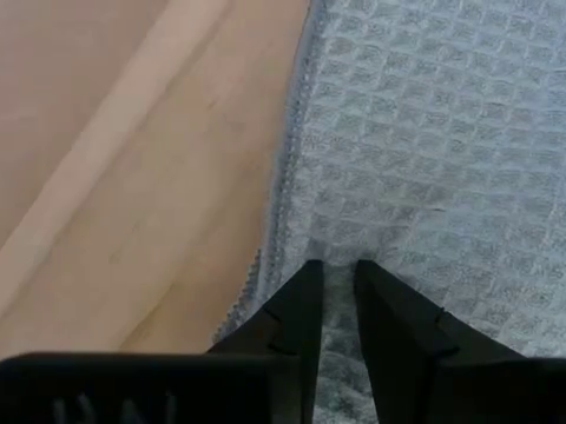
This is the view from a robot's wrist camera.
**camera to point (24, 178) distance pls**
~11.1 centimeters

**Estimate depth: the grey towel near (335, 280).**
~10.6 centimeters

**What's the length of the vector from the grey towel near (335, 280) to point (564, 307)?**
~6.9 centimeters

